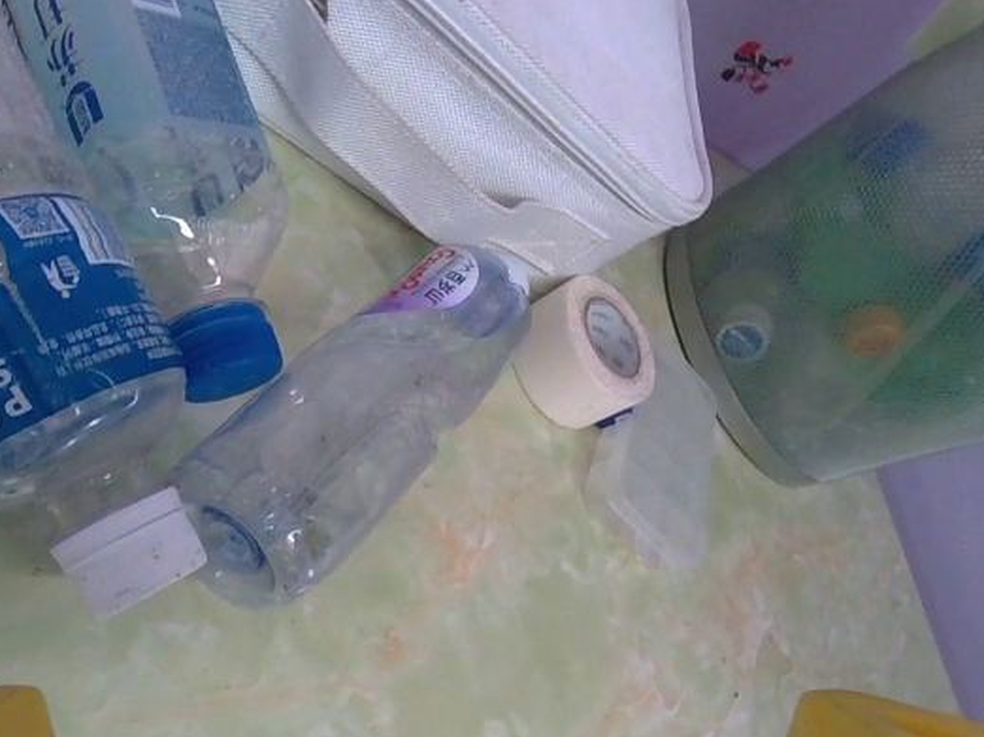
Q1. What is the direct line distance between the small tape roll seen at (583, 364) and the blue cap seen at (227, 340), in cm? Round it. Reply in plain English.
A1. Roughly 18cm.

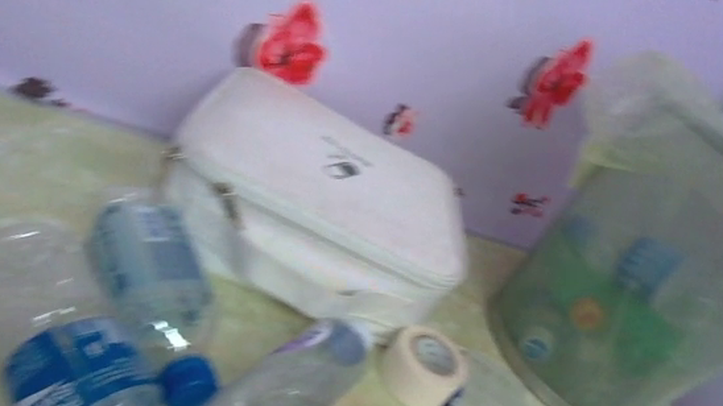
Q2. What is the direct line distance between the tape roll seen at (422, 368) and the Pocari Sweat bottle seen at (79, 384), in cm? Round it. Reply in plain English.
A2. Roughly 25cm.

